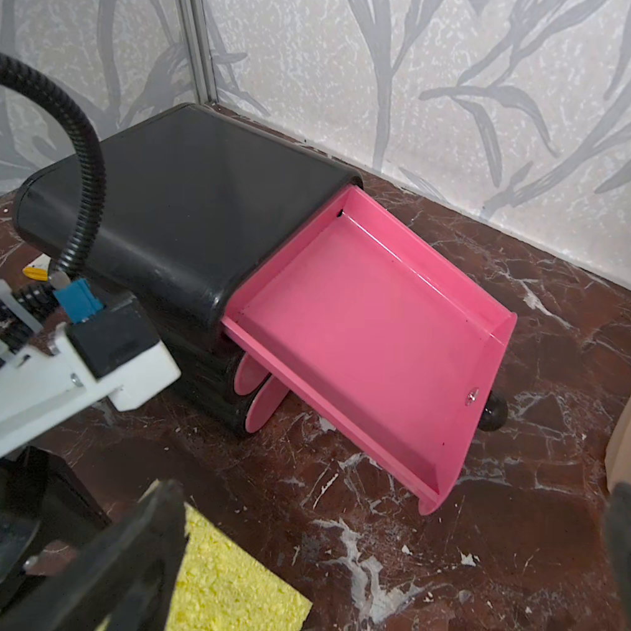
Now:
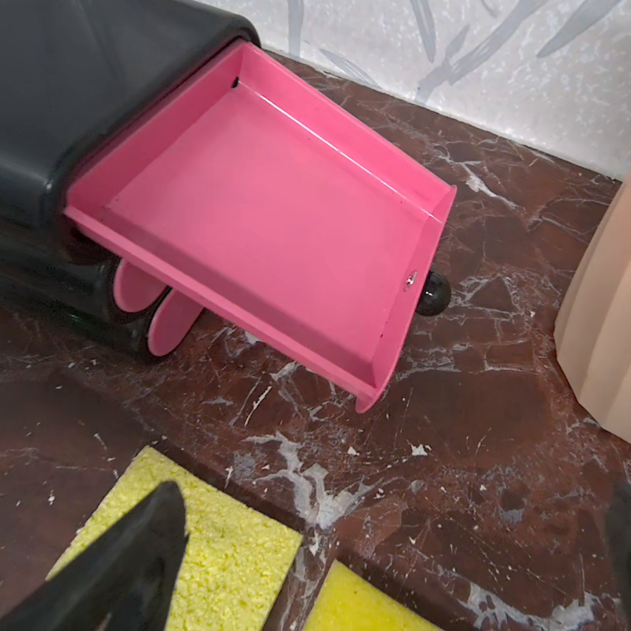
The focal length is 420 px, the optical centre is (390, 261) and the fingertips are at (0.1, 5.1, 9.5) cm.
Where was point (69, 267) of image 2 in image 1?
[206, 356]
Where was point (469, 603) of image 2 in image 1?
out of view
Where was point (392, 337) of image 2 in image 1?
[454, 447]
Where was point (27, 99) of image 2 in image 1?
[205, 233]
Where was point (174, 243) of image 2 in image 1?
[286, 343]
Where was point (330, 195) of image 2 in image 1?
[409, 312]
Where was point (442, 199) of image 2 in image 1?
[503, 322]
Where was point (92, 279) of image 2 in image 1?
[222, 367]
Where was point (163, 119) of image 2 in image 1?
[292, 250]
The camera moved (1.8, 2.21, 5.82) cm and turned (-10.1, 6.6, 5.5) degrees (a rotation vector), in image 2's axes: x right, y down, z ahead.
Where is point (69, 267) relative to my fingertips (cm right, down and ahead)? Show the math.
Match in image 1: (206, 356)
Lens distortion: small
Without the rotation = (206, 356) rotated by (10.1, -6.6, -5.5) degrees = (158, 304)
Parallax in x = 158 − 69 = 89 px
Pixels from centre = 158 − 390 = -232 px
Depth = (focal length × move right − pixels from centre × move ahead) ÷ parallax = (420 × 1.8 − (-232) × 5.82) ÷ 89 = (756 − (-1350.24)) ÷ 89 = 2106.24 ÷ 89 = 23.7 cm
Right of the camera = (x − centre x) × depth ÷ focal length = (69 − 390) × 23.7 ÷ 420 = -18.1 cm
Down from the camera = (y − centre y) × depth ÷ focal length = (267 − 261) × 23.7 ÷ 420 = 0.3 cm
Offset = (right, down, depth) − fingertips = (-18.1, 0.3, 23.7) − (0.1, 5.1, 9.5) = (-18.2, -4.8, 14.2) cm
Between the fingers? no
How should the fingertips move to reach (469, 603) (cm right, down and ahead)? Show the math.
Match in image 1: out of view, so can't triangulate
Estimated depth ≈ 26.9 cm
Right of the camera ≈ 5.1 cm
Down from the camera ≈ 20.4 cm
Offset = (right, down, depth) − fingertips = (5.1, 20.4, 26.9) − (0.1, 5.1, 9.5) = (5.0, 15.3, 17.4) cm
Between the fingers? no
